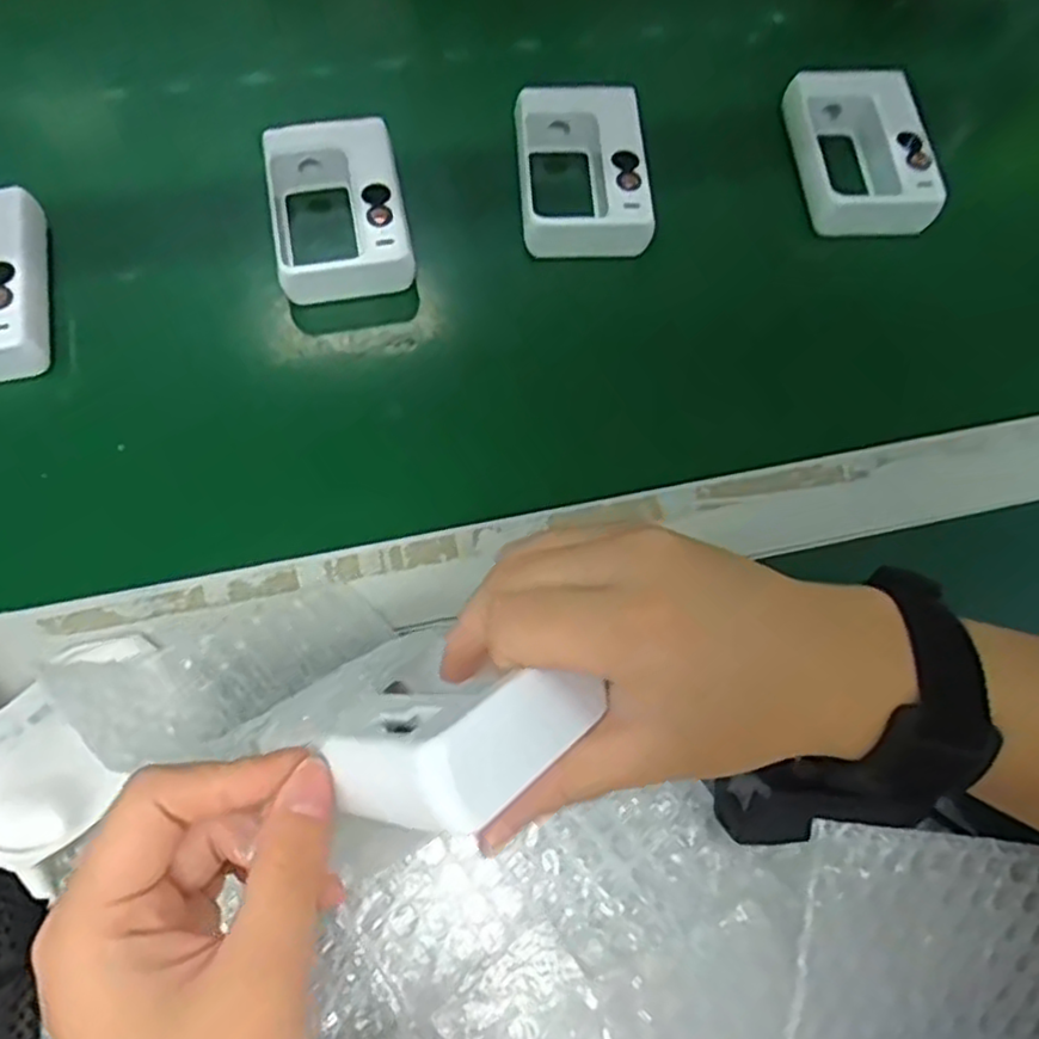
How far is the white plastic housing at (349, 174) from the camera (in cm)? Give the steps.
Edge pixels: (326, 121), (350, 301)
Real span ≈ 9.4 cm
Apparent span = √((350 - 326)² + (301 - 121)²) = 182 px
Focal length ≈ 800 px
Depth = focal length · real span / apparent span = 800 · 9.4 / 182 = 41.3 cm
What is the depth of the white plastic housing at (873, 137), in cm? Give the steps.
Edge pixels: (863, 70), (863, 237)
Real span ≈ 9.4 cm
Apparent span = 237 - 70 = 167 px
Depth = focal length · real span / apparent span = 800 · 9.4 / 167 = 45.0 cm
